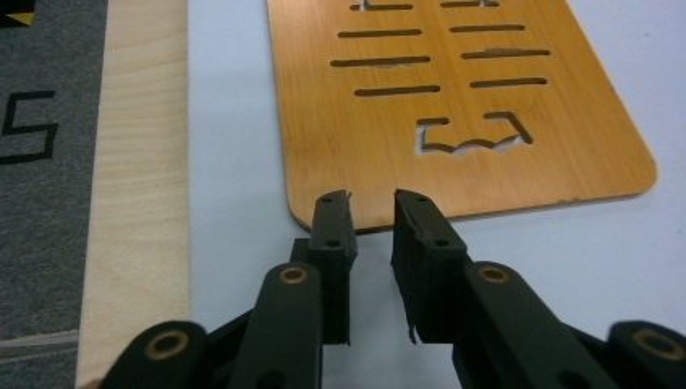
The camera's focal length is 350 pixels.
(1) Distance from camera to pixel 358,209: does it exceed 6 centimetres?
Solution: Yes.
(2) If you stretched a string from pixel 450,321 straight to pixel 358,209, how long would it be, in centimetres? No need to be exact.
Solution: 5
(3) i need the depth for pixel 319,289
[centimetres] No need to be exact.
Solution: 6
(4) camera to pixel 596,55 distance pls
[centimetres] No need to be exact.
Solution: 15
